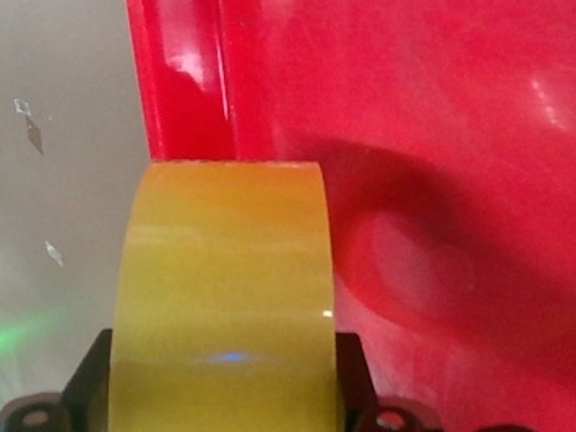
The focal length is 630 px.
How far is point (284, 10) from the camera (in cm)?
22.2
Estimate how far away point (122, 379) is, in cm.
13.4
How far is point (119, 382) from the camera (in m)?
0.13
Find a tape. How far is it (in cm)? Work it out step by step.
Position in the image: (223, 382)
Edge pixels: (112, 343), (333, 343)
Apparent size = 333 - 112 = 221 px
Real size ≈ 4.8 cm
Distance from the camera = focal length * real size / apparent size = 630 * 4.8 / 221 = 13.7 cm
